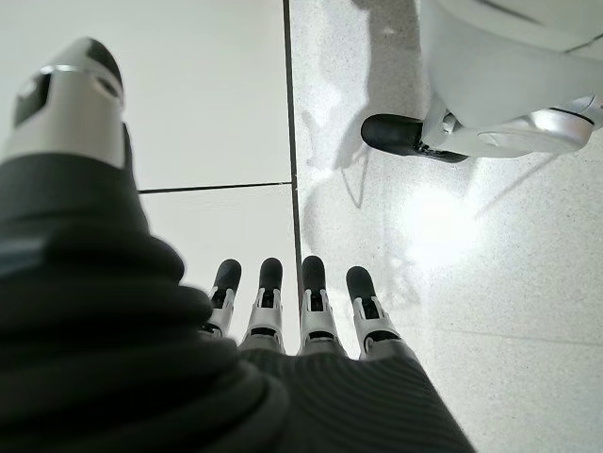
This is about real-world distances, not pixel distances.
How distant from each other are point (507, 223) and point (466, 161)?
0.405 feet

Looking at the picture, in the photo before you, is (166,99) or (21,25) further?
(166,99)

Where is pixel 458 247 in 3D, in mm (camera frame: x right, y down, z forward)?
(320, 70, 545)

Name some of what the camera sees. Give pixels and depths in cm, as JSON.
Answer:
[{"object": "floor", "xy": [207, 113], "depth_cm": 30.6}]

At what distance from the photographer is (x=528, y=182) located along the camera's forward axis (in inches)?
19.90

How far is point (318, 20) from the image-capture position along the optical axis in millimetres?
556

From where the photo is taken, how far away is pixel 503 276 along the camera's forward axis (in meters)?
0.528

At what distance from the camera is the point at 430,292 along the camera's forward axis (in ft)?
1.851

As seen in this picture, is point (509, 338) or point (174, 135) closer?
point (174, 135)

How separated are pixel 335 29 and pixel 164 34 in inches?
15.76

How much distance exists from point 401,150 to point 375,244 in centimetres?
18.5

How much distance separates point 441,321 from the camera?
56.2cm

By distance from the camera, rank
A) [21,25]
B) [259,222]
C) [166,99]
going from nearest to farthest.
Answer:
1. [21,25]
2. [166,99]
3. [259,222]

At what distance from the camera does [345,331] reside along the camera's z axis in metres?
0.615

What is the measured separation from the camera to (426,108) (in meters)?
0.535

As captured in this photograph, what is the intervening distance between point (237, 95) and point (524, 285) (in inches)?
22.07

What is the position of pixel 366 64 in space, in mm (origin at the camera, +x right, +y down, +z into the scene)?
(156, -263, 550)

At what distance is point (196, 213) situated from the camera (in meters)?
0.290
